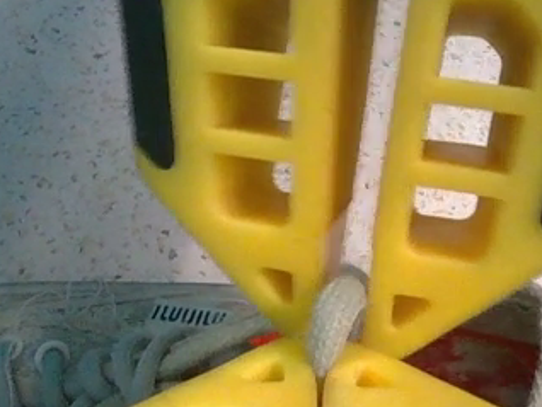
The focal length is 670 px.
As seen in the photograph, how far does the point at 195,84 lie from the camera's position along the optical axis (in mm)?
81

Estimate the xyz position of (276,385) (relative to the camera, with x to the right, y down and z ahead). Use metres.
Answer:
(0.001, 0.021, 0.080)

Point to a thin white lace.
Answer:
[334, 312]

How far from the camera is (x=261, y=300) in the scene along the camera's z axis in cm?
9.4

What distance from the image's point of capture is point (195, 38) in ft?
0.255

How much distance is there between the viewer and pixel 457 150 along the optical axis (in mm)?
79

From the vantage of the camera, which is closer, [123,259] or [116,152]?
[123,259]

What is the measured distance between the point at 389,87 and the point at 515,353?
0.482ft

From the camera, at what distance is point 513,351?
0.188m

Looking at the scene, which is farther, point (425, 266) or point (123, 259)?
point (123, 259)

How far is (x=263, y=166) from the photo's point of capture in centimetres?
9.3

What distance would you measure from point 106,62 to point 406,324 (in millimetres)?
251

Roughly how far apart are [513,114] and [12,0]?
313 mm

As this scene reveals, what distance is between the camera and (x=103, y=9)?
0.325 metres

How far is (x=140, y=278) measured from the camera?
25.1cm

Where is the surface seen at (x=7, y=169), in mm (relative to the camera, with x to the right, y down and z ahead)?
(-107, -14, 276)

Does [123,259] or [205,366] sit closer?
[205,366]

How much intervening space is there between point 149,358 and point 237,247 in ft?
0.240
